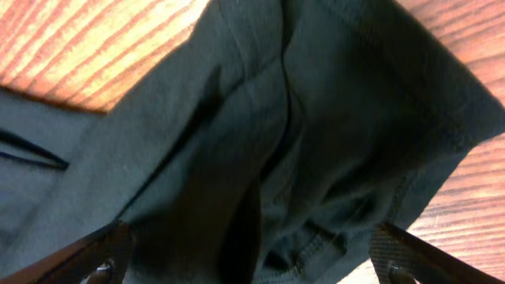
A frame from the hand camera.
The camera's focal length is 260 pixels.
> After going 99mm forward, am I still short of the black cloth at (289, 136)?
No
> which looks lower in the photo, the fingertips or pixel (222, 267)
Pixel (222, 267)
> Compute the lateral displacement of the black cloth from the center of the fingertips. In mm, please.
Right: 20mm
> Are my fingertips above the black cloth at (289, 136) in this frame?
No
